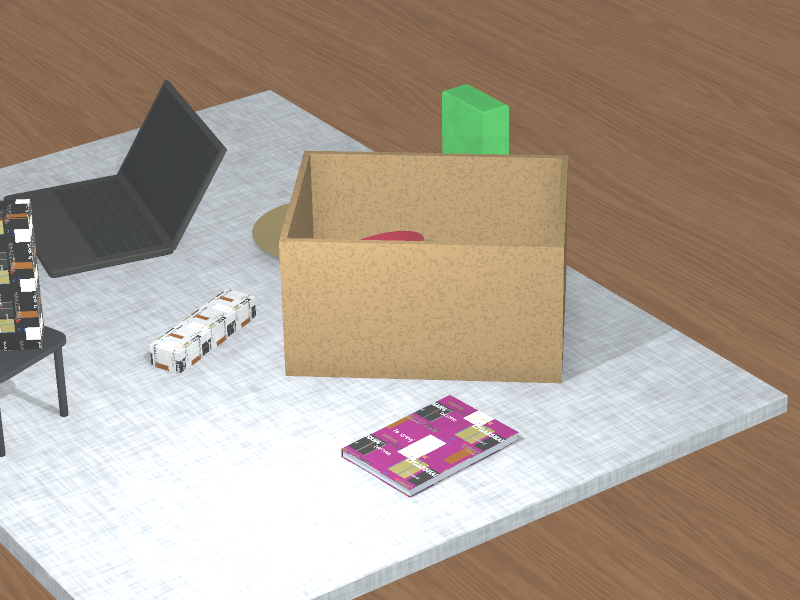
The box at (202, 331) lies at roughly 3.40 meters from the camera.
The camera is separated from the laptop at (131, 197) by 3.85 meters.
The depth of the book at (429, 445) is 3.16 meters.
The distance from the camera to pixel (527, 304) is 3.26 meters.
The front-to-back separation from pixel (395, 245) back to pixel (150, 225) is 0.52 meters.
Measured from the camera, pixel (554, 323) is 3.27 meters away.
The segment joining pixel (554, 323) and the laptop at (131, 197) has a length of 0.91 meters.
